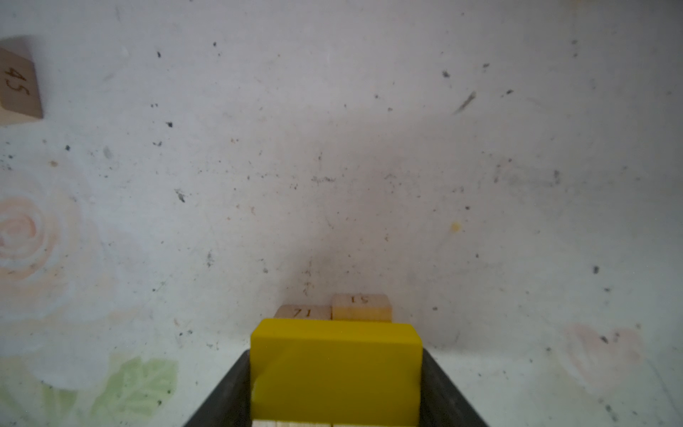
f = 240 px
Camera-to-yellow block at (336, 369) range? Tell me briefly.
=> Somewhere near 0.082m.
